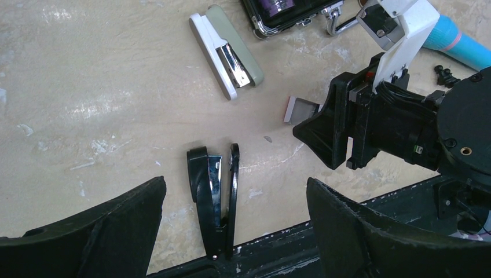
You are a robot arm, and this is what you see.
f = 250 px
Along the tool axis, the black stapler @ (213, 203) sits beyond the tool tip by 2.7 inches.
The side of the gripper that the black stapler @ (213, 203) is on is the left.
